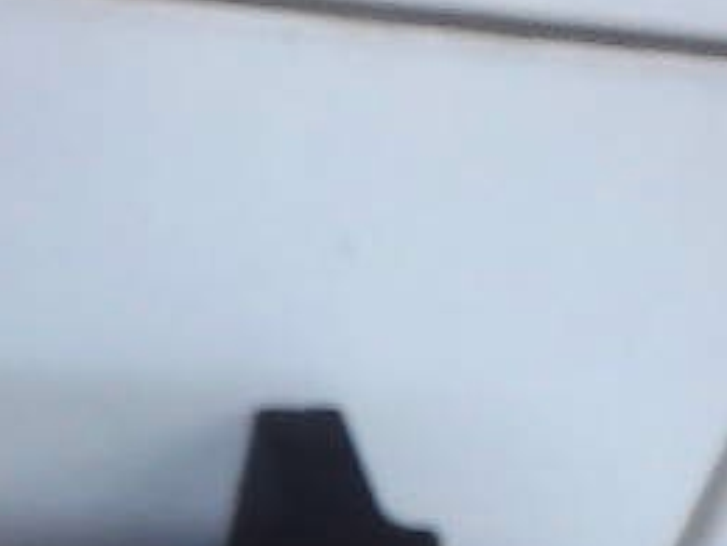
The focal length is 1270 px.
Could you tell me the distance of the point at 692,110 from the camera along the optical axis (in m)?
0.082

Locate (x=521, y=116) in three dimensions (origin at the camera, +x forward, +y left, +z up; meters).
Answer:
(0.079, -0.010, 0.010)

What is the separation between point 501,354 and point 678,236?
0.014m

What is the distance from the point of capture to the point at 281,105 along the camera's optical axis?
75 millimetres

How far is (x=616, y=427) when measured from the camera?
0.096 meters

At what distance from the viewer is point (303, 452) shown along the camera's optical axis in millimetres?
83

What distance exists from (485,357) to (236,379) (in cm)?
1.8

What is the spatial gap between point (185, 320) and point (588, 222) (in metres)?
0.027

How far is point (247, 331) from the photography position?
0.270 ft

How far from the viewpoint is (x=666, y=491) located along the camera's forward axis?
10.1cm

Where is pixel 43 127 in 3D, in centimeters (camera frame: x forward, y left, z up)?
(7.2, 1.8, 0.8)

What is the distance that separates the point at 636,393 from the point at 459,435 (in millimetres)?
14

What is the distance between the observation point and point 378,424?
0.090 metres

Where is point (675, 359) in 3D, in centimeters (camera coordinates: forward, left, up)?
(9.3, -2.3, -0.6)

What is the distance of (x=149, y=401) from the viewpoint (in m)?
0.083

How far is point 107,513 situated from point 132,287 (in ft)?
0.059

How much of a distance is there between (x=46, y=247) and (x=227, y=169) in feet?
0.039

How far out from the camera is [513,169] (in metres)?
0.081
